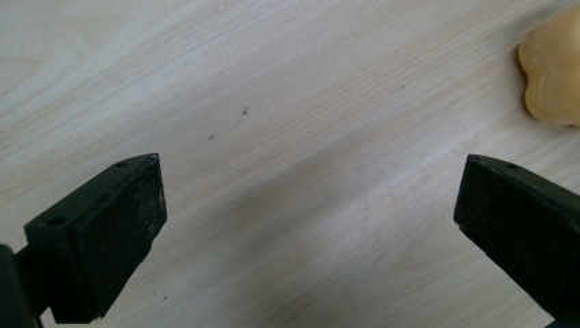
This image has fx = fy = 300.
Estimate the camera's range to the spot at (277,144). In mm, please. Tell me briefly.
Estimated at 140 millimetres.

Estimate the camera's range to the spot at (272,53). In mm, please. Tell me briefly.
Estimated at 140 millimetres.

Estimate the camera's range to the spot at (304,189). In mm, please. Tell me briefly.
Estimated at 141 millimetres.

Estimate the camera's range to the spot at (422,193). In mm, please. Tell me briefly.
Estimated at 147 millimetres.

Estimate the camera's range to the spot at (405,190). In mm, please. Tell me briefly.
Estimated at 146 millimetres.

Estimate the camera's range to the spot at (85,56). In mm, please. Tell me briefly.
Estimated at 130 millimetres.

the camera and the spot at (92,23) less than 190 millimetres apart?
Yes.

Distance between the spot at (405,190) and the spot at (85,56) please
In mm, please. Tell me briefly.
My estimate is 160 millimetres.

